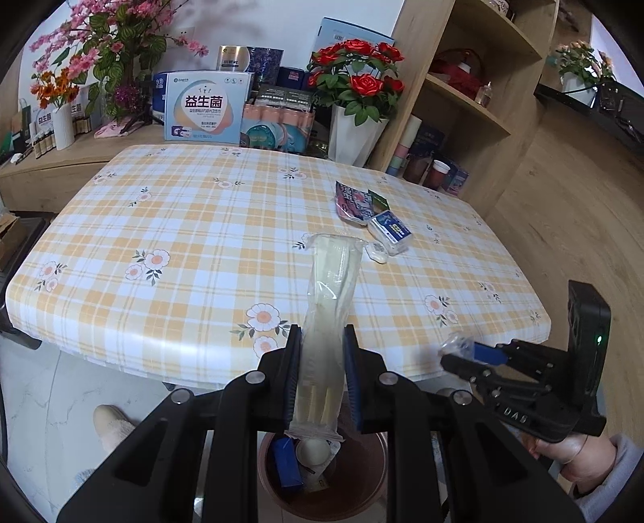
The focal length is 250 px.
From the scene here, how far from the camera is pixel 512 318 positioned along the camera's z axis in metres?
0.414

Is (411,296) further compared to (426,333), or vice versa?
(411,296)

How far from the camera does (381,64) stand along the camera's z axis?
454 millimetres

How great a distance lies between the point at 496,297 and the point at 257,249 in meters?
0.498

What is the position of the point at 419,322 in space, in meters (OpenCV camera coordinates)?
(0.146, 0.082, 0.339)

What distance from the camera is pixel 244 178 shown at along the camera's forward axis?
1.596 feet

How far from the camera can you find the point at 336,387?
109mm

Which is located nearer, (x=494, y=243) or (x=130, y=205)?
(x=130, y=205)

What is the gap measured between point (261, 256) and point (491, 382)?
315mm

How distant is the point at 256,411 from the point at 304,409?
0.045m

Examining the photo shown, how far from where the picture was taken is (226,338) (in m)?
0.249

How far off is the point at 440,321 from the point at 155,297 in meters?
0.406

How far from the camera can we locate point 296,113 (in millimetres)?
573

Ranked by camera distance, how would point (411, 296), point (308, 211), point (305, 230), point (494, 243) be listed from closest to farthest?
point (411, 296), point (305, 230), point (308, 211), point (494, 243)

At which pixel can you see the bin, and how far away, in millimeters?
(322, 475), 466 millimeters

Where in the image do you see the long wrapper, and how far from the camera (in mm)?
(328,306), 131 mm

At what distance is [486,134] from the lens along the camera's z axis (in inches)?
27.63

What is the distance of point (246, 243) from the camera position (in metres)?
0.356

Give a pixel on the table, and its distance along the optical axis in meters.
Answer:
[201, 225], 0.357 meters

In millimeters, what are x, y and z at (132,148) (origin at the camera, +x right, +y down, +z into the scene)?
(-537, -341, 494)
